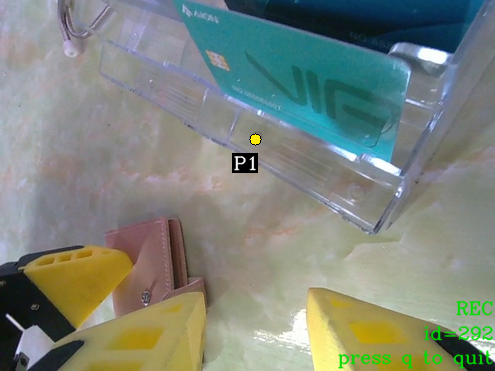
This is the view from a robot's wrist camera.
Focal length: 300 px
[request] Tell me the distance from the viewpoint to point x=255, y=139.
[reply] The depth is 7 in.
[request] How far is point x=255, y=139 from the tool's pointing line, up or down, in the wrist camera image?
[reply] Move 1 in up.
